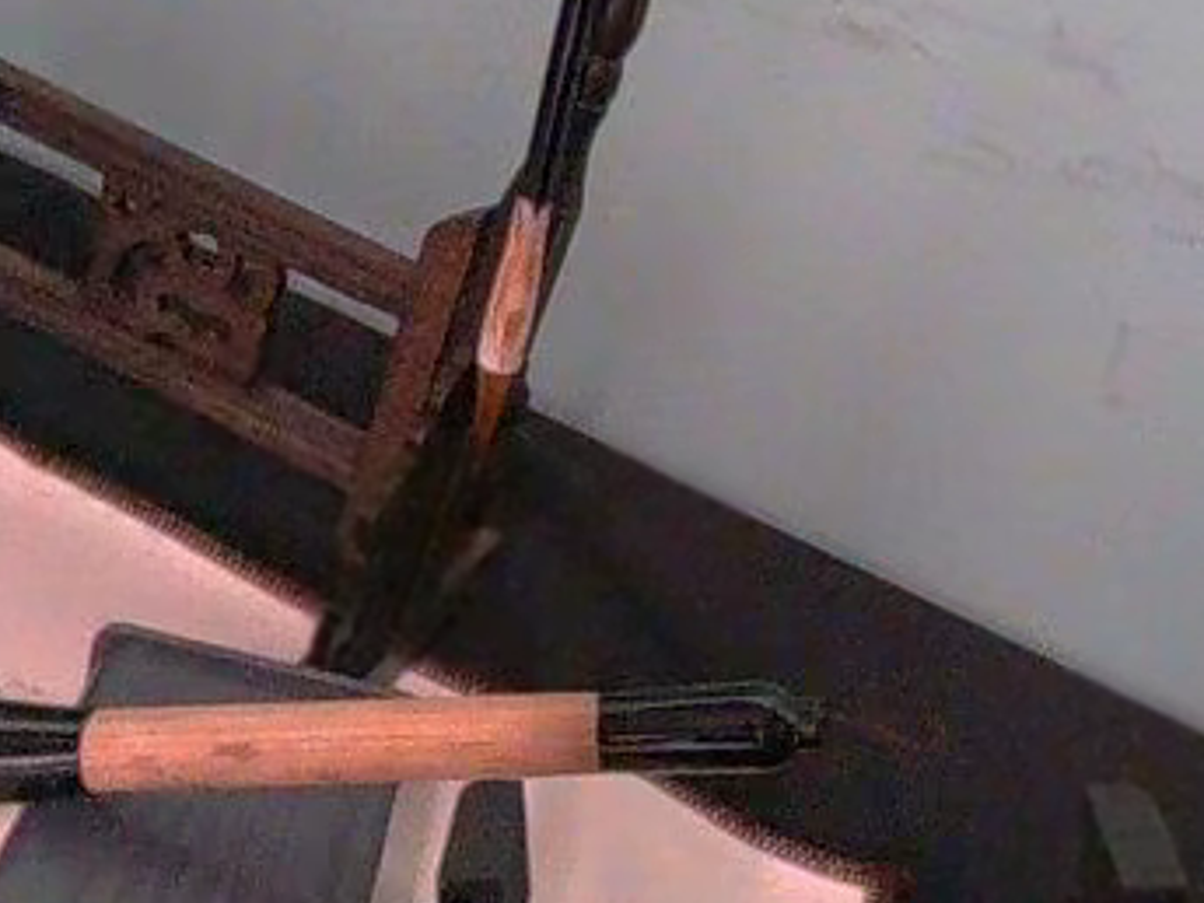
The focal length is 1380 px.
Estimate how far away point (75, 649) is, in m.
0.320
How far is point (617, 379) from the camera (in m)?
0.484
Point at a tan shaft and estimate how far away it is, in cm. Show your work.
Position in the image: (355, 740)
Opposite edges: (81, 751), (595, 734)
Size in the image = sqrt((595 - 81)^2 + (751 - 734)^2) = 514 px
Real size: about 8.3 cm
Depth = focal length * real size / size in the image = 1380 * 8.3 / 514 = 22.3 cm
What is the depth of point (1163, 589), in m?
0.457
